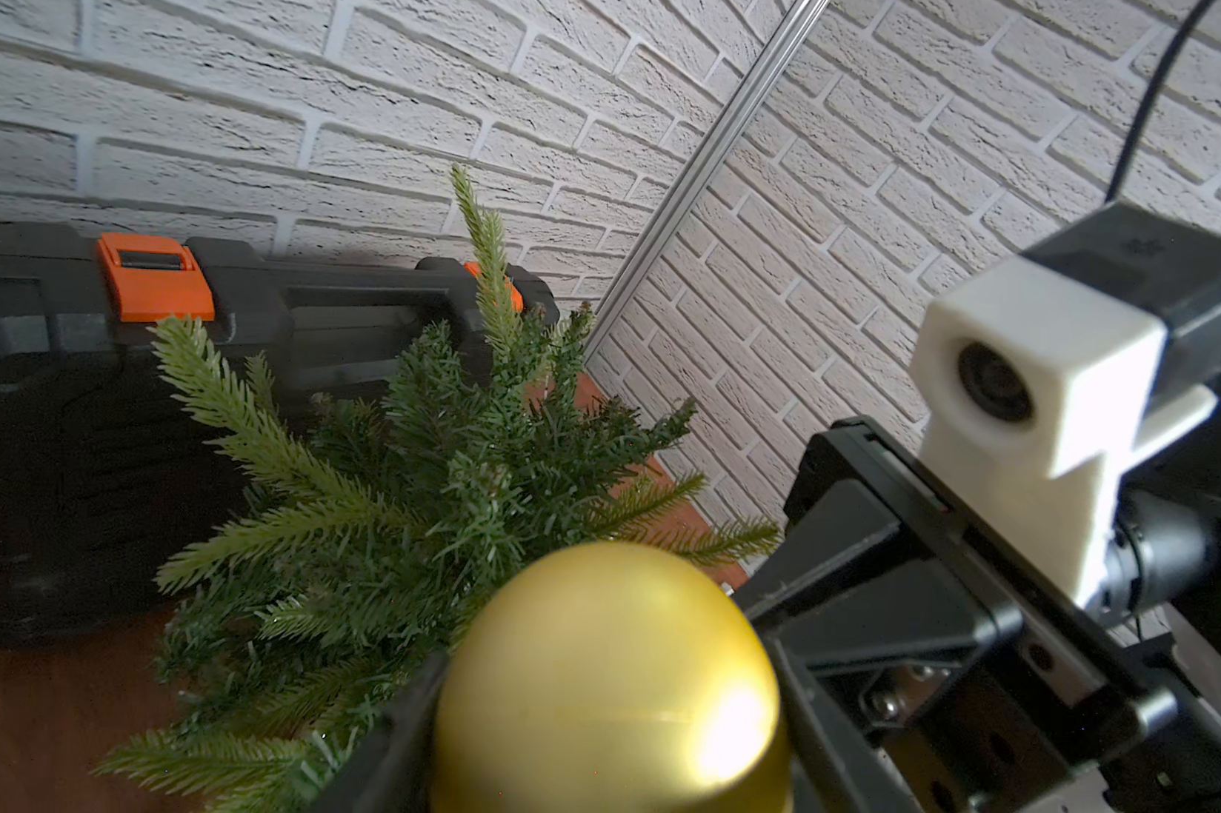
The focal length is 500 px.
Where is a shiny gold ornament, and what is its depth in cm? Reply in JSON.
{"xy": [611, 706], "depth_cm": 7.0}
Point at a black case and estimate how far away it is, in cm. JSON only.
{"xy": [83, 481], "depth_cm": 25.6}
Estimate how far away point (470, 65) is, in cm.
46.8
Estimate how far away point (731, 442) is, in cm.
90.0
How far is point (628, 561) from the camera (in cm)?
8.8
